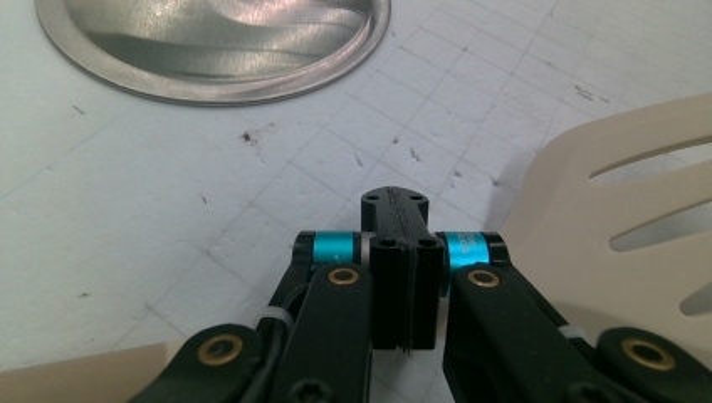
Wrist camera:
**Question:** How much is the distance from point (492,89) to point (141,361) (cm)?
**Answer:** 15.4 centimetres

**Question:** So how far away from us is point (590,66) in this picture (cm)?
**Answer:** 17.4 centimetres

**Question:** Straight-line distance, point (235,116) to point (91,358) (cm)?
**Answer:** 8.3 centimetres

**Question:** I'd like to know which is nearer the camera: point (329,138) or point (91,358).
**Answer:** Point (91,358)

**Question:** depth of point (235,116)
I need it in cm.
**Answer:** 13.0 centimetres

